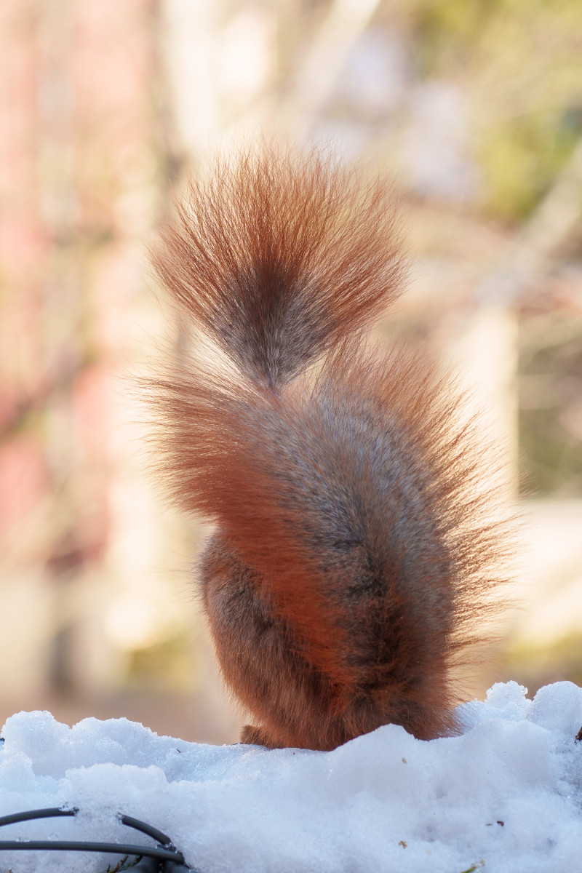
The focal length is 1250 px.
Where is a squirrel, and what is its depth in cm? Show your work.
Position in the image: (320, 457)
Opposite edges: (259, 152), (372, 728)
Span in the image = √((372 − 259)² + (728 − 152)²) = 587 px
Actual span ≈ 22.0 cm
Depth = focal length × actual span ÷ span in the image = 1250 × 22.0 ÷ 587 = 46.8 cm
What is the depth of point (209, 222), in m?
0.472
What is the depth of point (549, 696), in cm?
48.6
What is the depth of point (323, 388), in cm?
47.9
